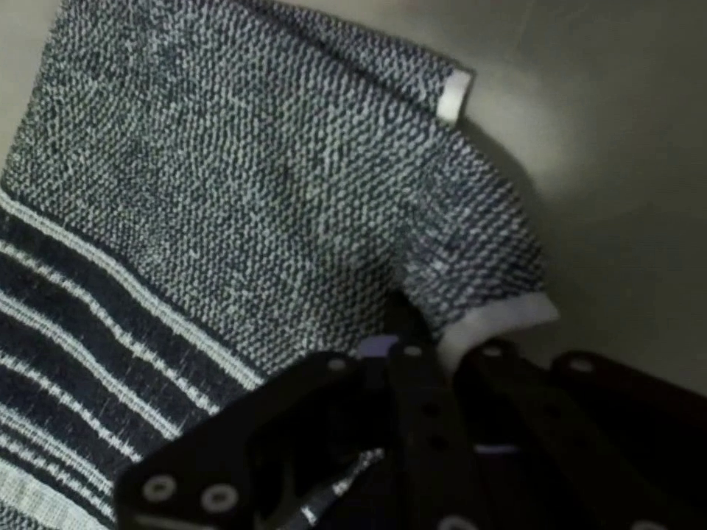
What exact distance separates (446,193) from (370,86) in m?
0.050

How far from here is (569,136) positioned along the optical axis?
195 millimetres

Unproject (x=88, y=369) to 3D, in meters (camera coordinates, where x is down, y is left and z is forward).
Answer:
(0.043, 0.110, 0.219)

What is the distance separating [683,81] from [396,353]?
0.140 meters

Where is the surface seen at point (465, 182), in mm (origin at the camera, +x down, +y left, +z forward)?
(-24, -32, 158)

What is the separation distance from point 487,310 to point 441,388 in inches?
1.71

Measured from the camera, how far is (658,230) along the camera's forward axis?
0.612 feet

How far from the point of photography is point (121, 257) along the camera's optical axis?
0.703 feet

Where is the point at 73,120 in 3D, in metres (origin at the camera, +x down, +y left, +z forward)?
(-0.058, 0.111, 0.210)

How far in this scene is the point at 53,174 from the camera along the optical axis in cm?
21.5

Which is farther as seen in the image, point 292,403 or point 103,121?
point 103,121

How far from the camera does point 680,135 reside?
0.605ft

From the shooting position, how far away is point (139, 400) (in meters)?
0.209

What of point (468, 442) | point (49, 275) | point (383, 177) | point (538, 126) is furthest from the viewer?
point (49, 275)

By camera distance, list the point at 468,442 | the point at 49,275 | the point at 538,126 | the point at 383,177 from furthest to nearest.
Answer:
1. the point at 49,275
2. the point at 538,126
3. the point at 383,177
4. the point at 468,442

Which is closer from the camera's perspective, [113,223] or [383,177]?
[383,177]

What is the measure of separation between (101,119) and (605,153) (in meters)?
0.188

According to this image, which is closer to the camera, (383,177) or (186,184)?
(383,177)

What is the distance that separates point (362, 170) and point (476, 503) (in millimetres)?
121

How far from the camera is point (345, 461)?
0.124m

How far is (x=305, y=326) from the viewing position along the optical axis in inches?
7.07

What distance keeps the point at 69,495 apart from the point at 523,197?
21.4cm

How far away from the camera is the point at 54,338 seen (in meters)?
0.222
